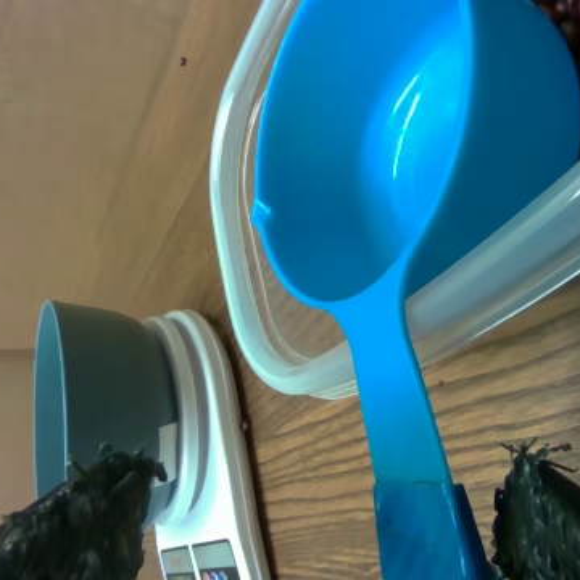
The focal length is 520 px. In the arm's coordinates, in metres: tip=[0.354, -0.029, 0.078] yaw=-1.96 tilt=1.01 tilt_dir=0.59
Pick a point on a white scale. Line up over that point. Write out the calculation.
White scale: pixel (208, 524)
Going straight down, the gripper lands at: (373, 469)
Offset right in the image ≈ -0.227 m
Offset up in the image ≈ -0.094 m
Image right, in the arm's axes = (cos(yaw), sin(yaw)) = (cos(-1.96), sin(-1.96)) = (-0.379, -0.925)
Image up, in the arm's axes = (-sin(yaw), cos(yaw)) = (0.925, -0.379)
Move = offset right * image right + offset up * image up = -0.227 * (-0.379, -0.925) + (-0.094) * (0.925, -0.379) = (-0.001, 0.246) m
New position = tip + move = (0.354, -0.029) + (-0.001, 0.246) = (0.353, 0.217) m
Length of the move = sqrt((-0.001)^2 + 0.246^2) = 0.246 m
Lined up before moving (within 0.02 m)? 0.246 >= 0.02, so no
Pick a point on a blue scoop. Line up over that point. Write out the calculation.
Blue scoop: pixel (422, 118)
Going straight down, the gripper lands at: (373, 469)
Offset right in the image ≈ -0.028 m (measured in the arm's xy plane; from this camera angle, the point appears right of the landing spot)
Offset up in the image ≈ 0.089 m
Image right, in the arm's axes = (cos(yaw), sin(yaw)) = (cos(-1.96), sin(-1.96)) = (-0.379, -0.925)
Image up, in the arm's axes = (-sin(yaw), cos(yaw)) = (0.925, -0.379)
Move = offset right * image right + offset up * image up = -0.028 * (-0.379, -0.925) + 0.089 * (0.925, -0.379) = (0.093, -0.008) m
New position = tip + move = (0.354, -0.029) + (0.093, -0.008) = (0.447, -0.037) m
Length of the move = sqrt(0.093^2 + (-0.008)^2) = 0.093 m
Lined up before moving (within 0.02 m)? 0.093 >= 0.02, so no
